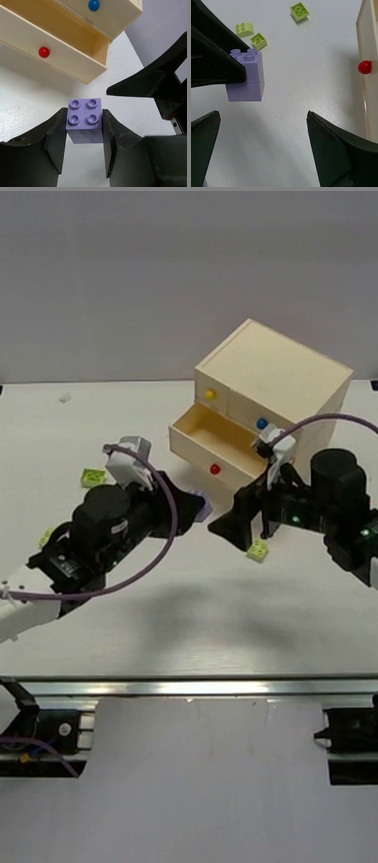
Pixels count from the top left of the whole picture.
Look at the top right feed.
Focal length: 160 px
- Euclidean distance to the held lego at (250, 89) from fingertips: 26 mm
